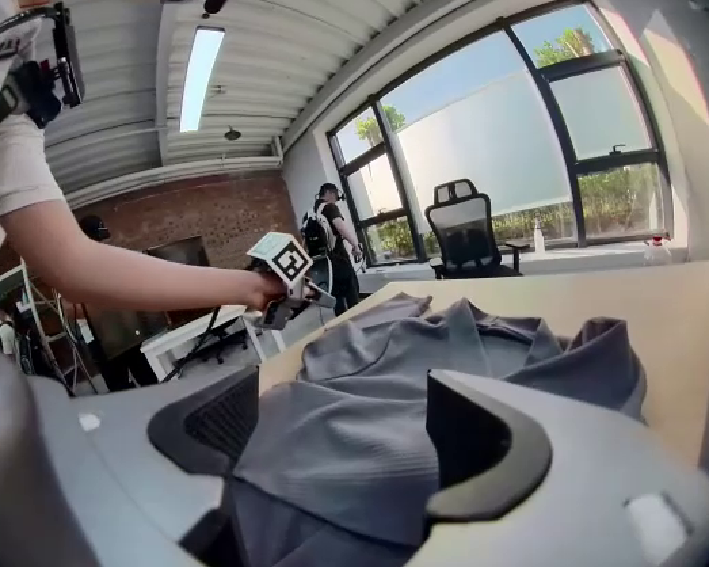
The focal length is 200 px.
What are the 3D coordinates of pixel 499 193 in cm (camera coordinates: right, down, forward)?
(138.5, -82.8, 161.3)

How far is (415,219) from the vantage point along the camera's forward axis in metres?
2.29

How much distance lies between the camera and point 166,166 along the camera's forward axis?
74.30 inches

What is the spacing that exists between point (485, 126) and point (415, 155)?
0.80m

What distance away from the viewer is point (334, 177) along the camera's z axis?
2670 millimetres

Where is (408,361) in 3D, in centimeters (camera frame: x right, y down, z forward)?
(7.8, 11.1, 28.0)

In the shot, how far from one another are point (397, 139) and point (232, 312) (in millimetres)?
2428

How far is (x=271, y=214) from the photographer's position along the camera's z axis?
10.291 ft

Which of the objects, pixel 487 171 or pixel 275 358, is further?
pixel 487 171

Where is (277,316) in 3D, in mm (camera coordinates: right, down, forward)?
(-135, 59, 342)

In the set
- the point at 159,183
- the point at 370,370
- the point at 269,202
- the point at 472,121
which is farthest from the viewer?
the point at 269,202

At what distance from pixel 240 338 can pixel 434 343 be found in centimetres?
278.5

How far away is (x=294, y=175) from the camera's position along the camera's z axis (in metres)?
3.04

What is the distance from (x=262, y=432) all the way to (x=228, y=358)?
2442mm

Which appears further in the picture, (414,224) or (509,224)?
(414,224)

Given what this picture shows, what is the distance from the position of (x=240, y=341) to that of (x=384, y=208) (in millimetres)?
2552

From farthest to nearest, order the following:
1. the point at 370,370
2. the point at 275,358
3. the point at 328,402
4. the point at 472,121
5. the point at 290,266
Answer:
the point at 472,121
the point at 275,358
the point at 290,266
the point at 370,370
the point at 328,402

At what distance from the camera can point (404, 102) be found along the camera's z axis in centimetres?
178.6

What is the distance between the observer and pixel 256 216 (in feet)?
9.74

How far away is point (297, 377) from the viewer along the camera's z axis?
29.3cm

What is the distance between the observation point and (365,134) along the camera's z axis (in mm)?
2290

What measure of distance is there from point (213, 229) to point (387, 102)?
2.89 metres

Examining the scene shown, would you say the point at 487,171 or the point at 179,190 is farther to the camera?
the point at 179,190
